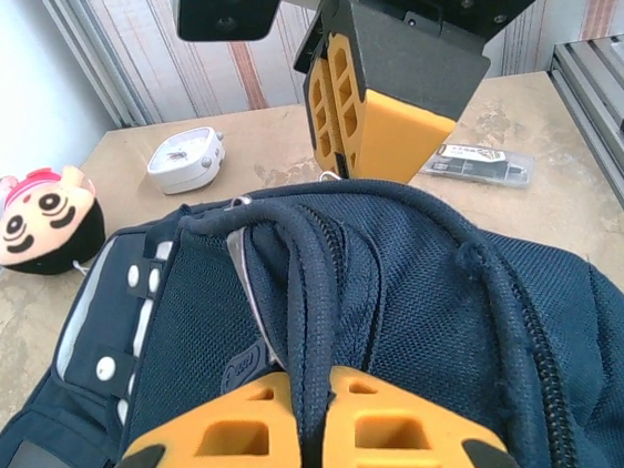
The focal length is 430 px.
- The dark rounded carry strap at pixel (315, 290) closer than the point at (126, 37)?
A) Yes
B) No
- A) Yes
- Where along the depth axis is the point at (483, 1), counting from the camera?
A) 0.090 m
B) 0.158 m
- B) 0.158 m
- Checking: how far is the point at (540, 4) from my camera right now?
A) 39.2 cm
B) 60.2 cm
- B) 60.2 cm
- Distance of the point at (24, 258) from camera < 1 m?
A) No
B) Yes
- B) Yes
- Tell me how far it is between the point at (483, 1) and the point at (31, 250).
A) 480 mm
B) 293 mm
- A) 480 mm
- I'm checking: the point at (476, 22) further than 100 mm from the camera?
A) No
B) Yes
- B) Yes
